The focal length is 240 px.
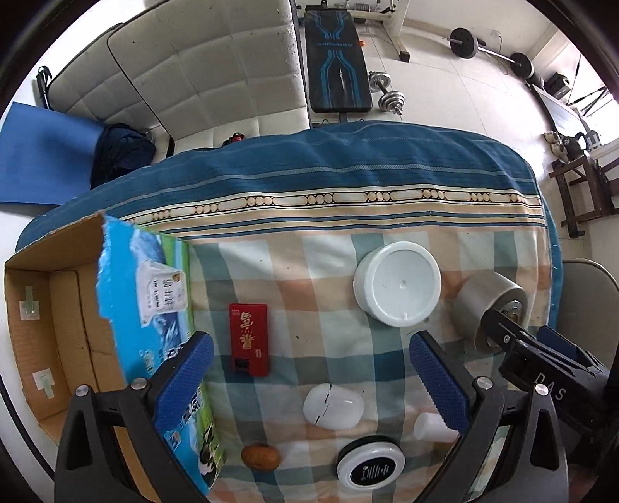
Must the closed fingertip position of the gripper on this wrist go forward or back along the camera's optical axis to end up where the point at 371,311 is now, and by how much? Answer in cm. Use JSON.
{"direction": "forward", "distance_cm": 4.6}

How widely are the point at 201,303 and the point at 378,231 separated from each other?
0.173 m

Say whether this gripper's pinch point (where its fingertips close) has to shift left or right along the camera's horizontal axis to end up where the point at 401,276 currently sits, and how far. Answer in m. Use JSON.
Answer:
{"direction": "right", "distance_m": 0.072}

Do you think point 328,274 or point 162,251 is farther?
point 328,274

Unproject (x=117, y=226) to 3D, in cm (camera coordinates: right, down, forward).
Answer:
(-11.3, -2.2, 10.2)

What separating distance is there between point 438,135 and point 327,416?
11.45 inches

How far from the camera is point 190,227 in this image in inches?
7.87

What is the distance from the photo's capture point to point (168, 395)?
6.6 centimetres

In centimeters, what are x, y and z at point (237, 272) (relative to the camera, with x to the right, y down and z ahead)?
(-6.6, 0.8, 20.1)

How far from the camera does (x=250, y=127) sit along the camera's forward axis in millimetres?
540

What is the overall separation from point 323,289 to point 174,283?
125 mm

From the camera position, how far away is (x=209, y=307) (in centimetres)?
20.2

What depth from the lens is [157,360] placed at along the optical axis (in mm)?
125

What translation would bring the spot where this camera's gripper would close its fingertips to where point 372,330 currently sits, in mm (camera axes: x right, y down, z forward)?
(52, 23, 65)

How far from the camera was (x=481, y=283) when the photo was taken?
178mm

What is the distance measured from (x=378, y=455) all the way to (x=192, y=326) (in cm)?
22.1

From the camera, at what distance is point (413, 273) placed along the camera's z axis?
18.1 centimetres

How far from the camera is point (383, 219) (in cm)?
19.3

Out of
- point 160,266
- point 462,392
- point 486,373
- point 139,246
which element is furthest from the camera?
point 486,373

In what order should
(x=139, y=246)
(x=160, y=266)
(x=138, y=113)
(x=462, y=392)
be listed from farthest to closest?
(x=138, y=113)
(x=160, y=266)
(x=139, y=246)
(x=462, y=392)

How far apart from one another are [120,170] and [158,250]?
2.027ft

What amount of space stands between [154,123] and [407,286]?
828 millimetres

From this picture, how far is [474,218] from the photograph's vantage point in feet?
0.590

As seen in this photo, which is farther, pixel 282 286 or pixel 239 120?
pixel 239 120

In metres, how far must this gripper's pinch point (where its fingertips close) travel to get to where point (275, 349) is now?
0.086

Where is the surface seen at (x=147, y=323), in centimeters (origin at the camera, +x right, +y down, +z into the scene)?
(-10.7, 3.9, 12.3)

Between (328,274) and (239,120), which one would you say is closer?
(328,274)
